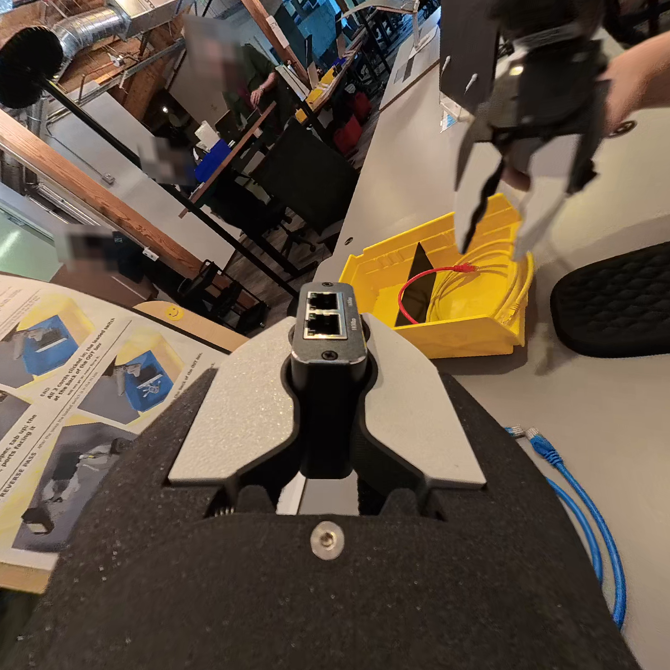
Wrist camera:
The small dark switch seen at <328, 351> or the board seen at <62, 385>, farther from camera?
the board

The spot at pixel <296, 443> or the yellow bin seen at <467, 340>, farther from camera?
the yellow bin seen at <467, 340>

The spot at pixel <166, 618> or the spot at pixel <356, 82>, farther from camera?
the spot at pixel <356, 82>

